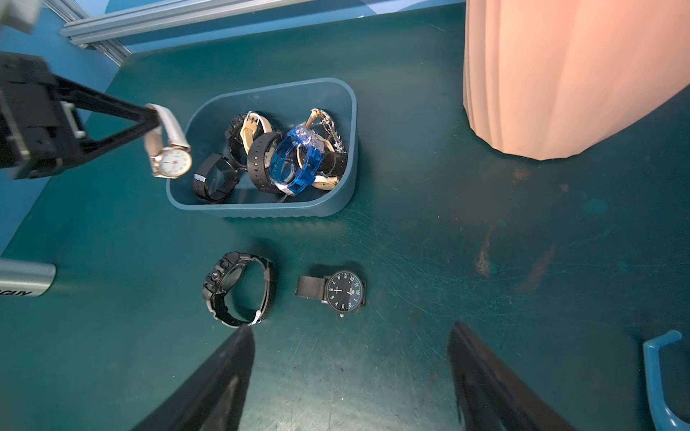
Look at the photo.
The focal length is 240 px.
From where this photo was taken, how far away is pixel x=77, y=43?
53.1 centimeters
From where this photo was taken, how far away is pixel x=96, y=333?
32.8 centimeters
From where this photo was taken, how far away is pixel x=350, y=373?
24.0 centimeters
